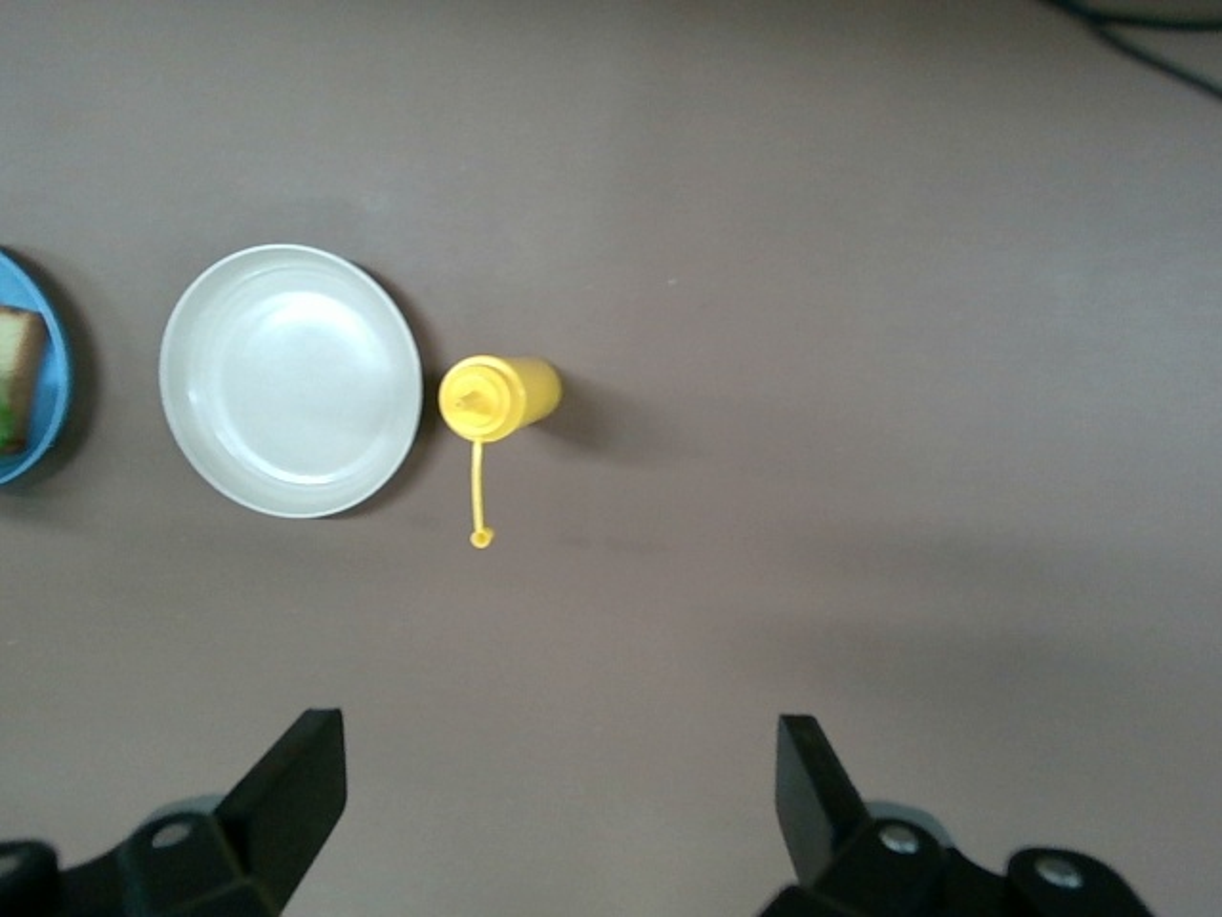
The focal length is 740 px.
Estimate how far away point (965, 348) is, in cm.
51.1
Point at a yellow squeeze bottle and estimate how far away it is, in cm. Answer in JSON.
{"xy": [493, 396], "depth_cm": 39.7}
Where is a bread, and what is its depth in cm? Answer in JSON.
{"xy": [23, 333], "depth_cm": 55.0}
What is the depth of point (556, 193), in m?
0.52
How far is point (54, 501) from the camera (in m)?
0.59
